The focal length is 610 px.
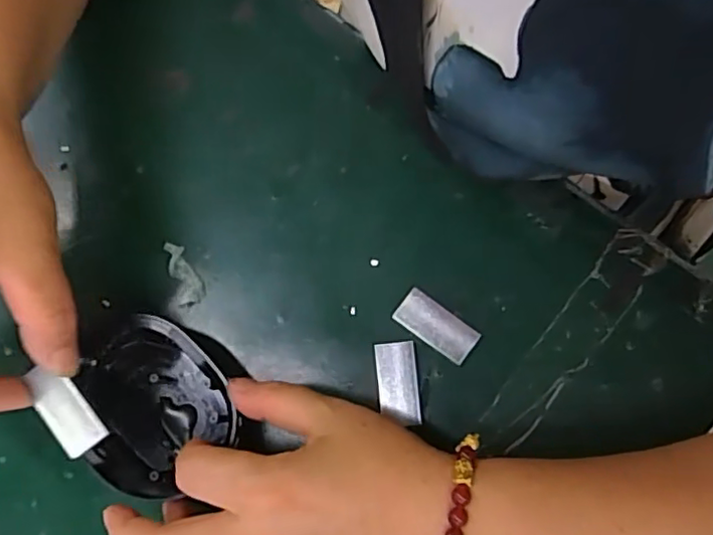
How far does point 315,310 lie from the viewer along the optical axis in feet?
1.045

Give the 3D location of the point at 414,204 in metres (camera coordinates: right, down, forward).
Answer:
(0.032, -0.032, 0.324)

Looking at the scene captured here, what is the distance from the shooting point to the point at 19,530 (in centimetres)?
31.4

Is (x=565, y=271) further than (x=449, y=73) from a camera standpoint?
Yes

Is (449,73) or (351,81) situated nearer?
(449,73)

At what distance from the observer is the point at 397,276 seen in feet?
1.032

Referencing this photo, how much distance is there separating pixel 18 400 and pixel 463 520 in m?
0.194

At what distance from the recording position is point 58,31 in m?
0.325

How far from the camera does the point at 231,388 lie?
0.284 metres

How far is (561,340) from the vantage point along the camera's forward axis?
29.7cm

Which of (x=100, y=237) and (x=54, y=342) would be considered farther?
(x=100, y=237)

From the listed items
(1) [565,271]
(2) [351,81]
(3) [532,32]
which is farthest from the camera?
(2) [351,81]

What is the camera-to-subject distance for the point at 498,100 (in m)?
0.218

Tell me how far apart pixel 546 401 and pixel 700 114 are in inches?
6.40

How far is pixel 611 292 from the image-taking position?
0.298 meters

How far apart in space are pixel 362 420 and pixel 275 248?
0.370 ft

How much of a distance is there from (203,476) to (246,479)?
0.022 meters

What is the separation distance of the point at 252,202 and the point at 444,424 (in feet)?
0.504

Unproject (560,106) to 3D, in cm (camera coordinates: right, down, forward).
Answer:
(6.8, -5.3, 19.8)

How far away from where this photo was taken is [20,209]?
0.268m

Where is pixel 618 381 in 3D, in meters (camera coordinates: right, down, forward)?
(0.133, 0.057, 0.288)

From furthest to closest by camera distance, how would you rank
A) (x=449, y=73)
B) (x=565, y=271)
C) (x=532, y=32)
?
(x=565, y=271) > (x=449, y=73) > (x=532, y=32)

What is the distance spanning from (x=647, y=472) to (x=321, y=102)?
24.8 cm
